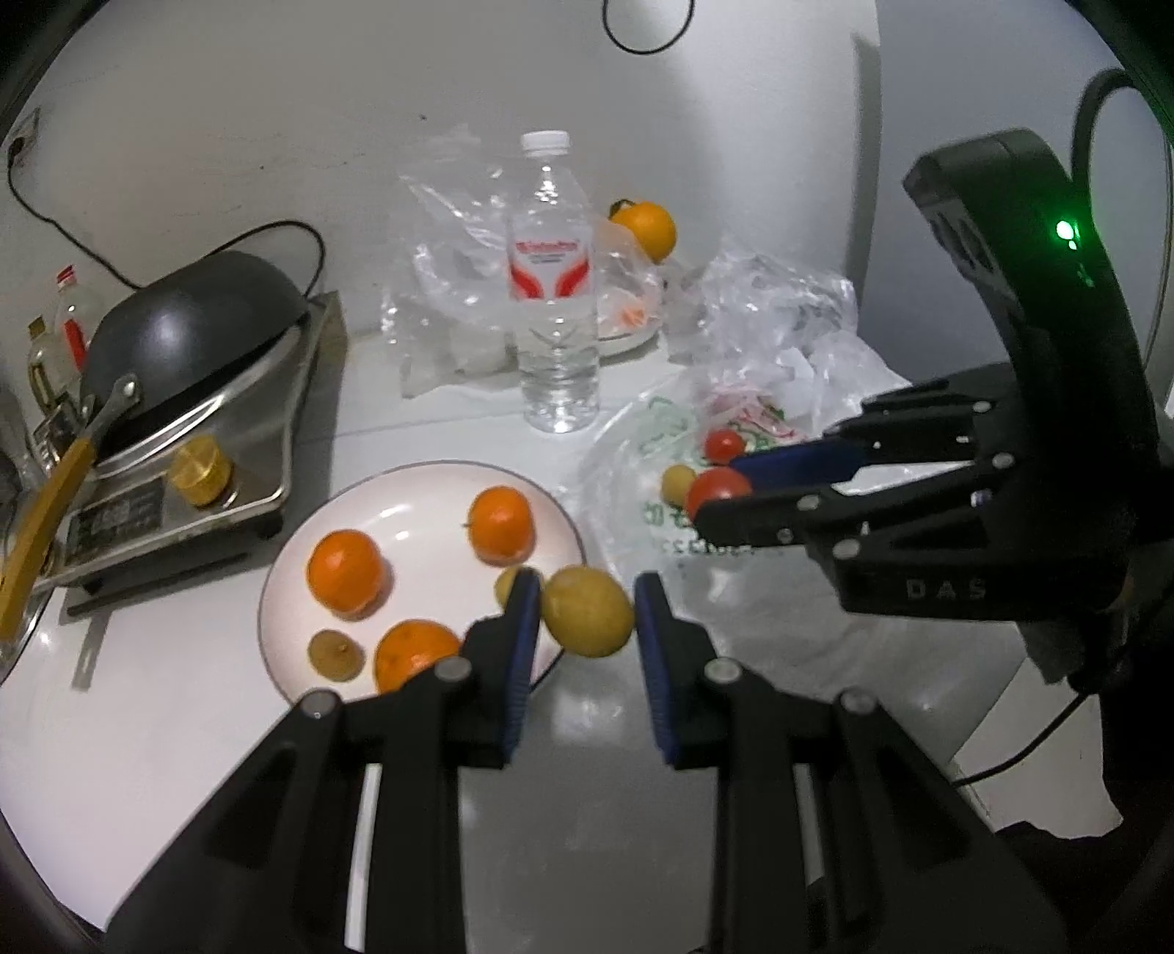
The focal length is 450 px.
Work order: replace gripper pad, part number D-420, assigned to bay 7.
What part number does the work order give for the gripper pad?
Part number D-420
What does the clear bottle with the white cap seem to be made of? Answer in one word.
Plastic
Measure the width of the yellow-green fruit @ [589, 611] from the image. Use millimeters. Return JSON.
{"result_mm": 23}
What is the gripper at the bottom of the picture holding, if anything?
It is holding a small, round, yellow-green fruit between its jaws.
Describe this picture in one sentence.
Two black grippers are handling small round produce over a white table with a plate of orange fruit, a clear bottle, plastic bags and a wok on a portable stove.
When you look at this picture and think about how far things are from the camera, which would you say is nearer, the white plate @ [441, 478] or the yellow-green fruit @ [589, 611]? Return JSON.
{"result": "yellow-green fruit"}
